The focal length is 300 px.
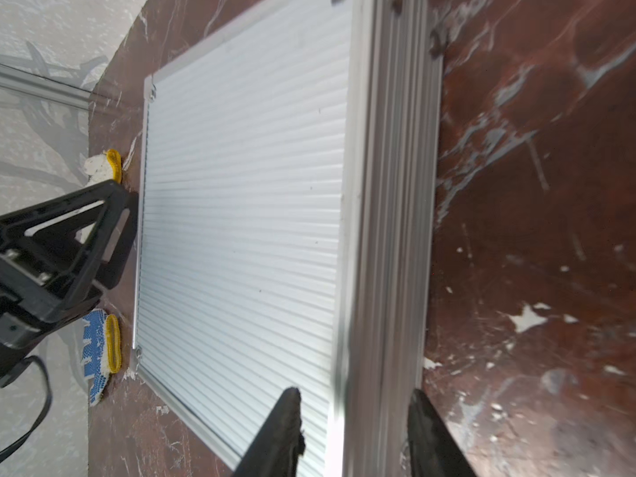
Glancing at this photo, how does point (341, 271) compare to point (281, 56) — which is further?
point (281, 56)

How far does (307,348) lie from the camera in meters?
0.11

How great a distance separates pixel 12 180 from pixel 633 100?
846 mm

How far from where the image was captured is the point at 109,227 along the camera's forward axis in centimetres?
22.6

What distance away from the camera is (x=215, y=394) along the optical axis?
0.16 meters

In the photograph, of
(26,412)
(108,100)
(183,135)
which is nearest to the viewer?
(183,135)

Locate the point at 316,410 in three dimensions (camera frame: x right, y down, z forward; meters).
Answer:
(0.000, 0.055, 0.106)

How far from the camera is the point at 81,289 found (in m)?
0.21

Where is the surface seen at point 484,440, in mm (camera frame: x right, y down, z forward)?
(74, 84, 127)

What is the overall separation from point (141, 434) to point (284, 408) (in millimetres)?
425

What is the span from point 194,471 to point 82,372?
476 mm

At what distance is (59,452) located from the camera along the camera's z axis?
0.61 m

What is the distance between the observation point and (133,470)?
42.3cm

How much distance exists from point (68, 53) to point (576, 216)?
2.539 feet

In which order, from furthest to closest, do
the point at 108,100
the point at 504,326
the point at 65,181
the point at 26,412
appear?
the point at 65,181 > the point at 26,412 > the point at 108,100 > the point at 504,326

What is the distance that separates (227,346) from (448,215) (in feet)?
0.39

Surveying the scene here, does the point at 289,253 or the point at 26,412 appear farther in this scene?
the point at 26,412

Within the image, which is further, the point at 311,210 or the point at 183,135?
the point at 183,135

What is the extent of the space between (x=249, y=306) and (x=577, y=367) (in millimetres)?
132

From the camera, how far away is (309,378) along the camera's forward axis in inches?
4.27

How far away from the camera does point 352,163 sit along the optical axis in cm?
9.9

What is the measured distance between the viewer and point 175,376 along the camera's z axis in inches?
7.54

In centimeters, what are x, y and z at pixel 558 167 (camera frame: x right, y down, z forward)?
(9.6, -2.6, 10.9)
